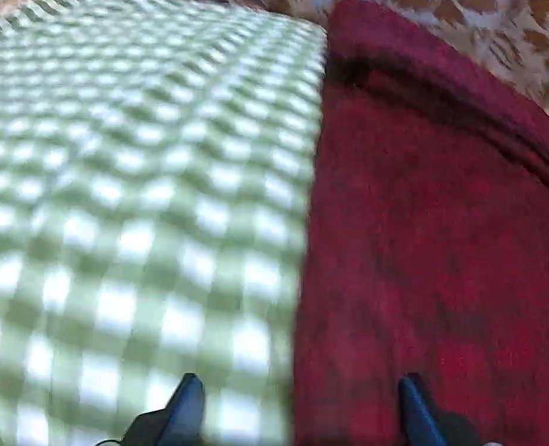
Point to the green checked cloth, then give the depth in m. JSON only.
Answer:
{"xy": [64, 178], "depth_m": 0.163}

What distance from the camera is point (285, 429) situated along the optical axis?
0.116 metres

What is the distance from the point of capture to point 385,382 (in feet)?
0.364

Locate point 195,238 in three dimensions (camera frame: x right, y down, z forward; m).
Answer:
(-0.033, 0.006, 0.153)

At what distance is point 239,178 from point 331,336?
0.099 metres

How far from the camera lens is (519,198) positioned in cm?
24.0

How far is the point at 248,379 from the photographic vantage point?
0.121 meters

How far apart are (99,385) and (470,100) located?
0.336 meters

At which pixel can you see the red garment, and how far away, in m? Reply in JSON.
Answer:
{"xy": [465, 273], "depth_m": 0.159}

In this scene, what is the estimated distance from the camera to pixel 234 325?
0.131 m

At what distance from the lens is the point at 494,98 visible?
30.0 centimetres

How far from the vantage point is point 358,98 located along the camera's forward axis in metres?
0.269

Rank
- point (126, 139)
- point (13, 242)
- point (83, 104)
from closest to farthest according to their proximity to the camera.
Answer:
point (13, 242), point (126, 139), point (83, 104)

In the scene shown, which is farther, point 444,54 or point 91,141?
point 444,54

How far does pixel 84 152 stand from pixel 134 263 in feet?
0.282

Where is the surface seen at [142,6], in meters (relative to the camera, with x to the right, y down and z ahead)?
(-0.181, -0.304, 0.411)

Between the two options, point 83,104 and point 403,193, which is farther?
point 83,104

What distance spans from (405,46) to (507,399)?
0.300 metres

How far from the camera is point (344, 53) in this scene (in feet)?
0.907
